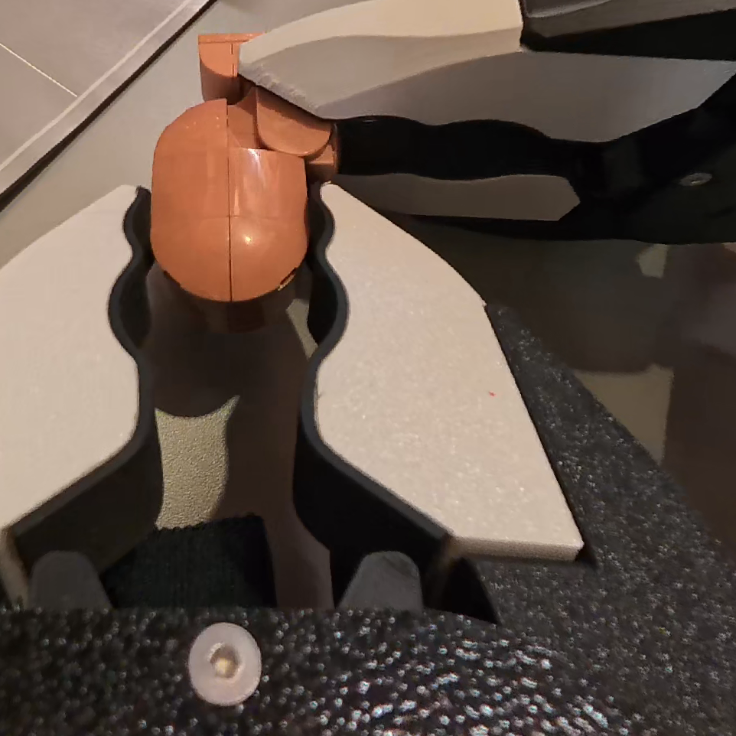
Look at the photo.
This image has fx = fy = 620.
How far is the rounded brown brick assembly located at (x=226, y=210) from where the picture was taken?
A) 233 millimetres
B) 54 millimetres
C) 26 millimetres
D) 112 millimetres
D) 112 millimetres
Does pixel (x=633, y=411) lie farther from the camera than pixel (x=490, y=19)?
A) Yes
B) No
A) Yes
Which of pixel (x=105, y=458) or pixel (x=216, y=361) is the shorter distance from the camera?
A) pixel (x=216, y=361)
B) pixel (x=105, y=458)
B) pixel (x=105, y=458)
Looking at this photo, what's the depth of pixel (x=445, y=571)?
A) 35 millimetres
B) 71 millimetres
B) 71 millimetres
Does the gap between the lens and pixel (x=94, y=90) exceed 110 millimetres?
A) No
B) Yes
B) Yes
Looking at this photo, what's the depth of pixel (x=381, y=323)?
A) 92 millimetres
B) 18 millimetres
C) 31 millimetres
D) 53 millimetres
A) 92 millimetres
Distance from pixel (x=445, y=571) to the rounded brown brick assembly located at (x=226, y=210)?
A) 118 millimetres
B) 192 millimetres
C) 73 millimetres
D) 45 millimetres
C) 73 millimetres
